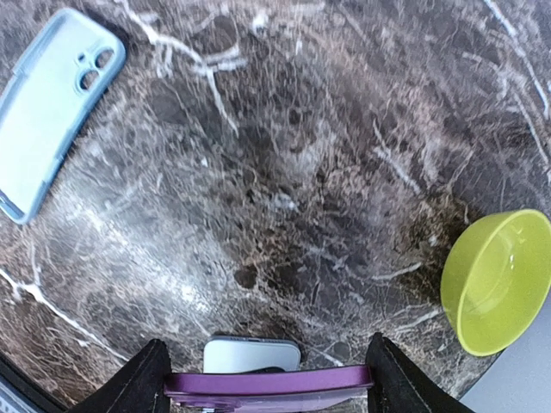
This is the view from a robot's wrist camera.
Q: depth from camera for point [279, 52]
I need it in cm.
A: 17.0
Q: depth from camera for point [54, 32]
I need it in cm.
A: 15.0
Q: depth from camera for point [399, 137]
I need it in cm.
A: 18.4
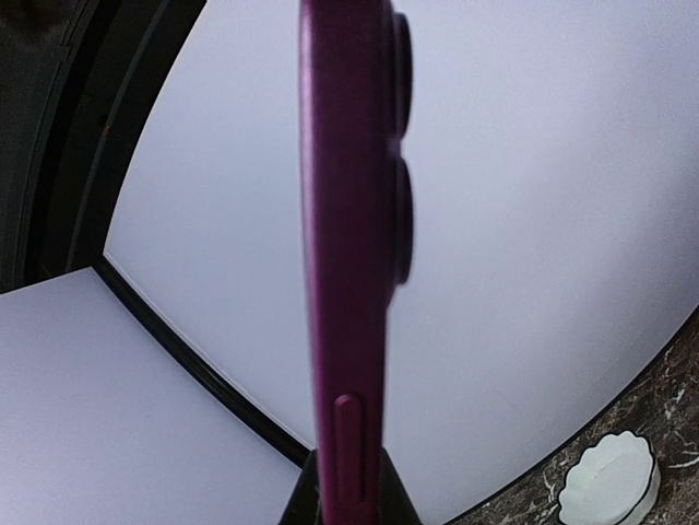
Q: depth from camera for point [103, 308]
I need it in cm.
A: 68.0
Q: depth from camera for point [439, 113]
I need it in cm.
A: 47.2
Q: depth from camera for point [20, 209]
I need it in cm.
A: 224.5
